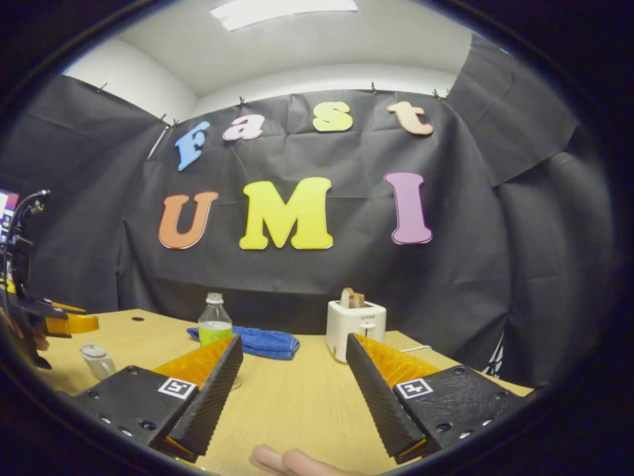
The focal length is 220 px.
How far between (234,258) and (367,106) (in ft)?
3.624

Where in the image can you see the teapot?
[98,361]

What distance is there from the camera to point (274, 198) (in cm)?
81.8

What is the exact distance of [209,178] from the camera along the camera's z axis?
0.911m

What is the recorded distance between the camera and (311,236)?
29.70 inches

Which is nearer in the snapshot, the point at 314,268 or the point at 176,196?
the point at 314,268

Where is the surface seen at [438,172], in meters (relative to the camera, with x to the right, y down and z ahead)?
(0.503, -0.305, 0.723)

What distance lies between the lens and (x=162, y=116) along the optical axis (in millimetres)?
1092

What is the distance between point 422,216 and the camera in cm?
68.7

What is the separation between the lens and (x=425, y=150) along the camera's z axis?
0.761 metres

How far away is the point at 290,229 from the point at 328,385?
59.5 cm

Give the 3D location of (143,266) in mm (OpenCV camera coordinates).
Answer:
(-882, 162, 800)

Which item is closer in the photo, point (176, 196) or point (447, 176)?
point (447, 176)

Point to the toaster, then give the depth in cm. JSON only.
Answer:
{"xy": [355, 321], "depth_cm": 44.4}

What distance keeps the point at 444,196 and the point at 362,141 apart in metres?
0.453

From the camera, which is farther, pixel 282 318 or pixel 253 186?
pixel 253 186

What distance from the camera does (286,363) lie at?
1.450 ft

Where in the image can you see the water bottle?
[215, 318]

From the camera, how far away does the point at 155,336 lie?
0.459 meters

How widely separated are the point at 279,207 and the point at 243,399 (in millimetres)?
721
